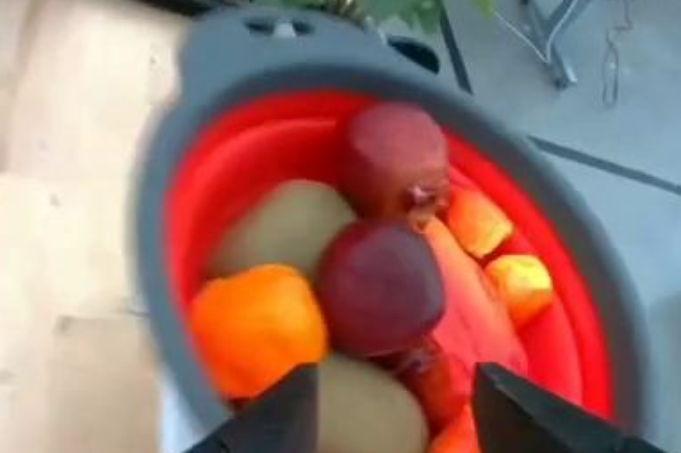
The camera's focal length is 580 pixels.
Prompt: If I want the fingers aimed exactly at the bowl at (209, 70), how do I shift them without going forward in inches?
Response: 2.0 inches to the left / 2.2 inches up.

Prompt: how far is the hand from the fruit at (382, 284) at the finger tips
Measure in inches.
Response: 3.0 inches.

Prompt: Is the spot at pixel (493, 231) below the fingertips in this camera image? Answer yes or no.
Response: No.

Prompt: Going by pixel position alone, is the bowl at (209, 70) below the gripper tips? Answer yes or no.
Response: No.

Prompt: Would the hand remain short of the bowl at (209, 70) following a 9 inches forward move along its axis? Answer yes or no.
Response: No.

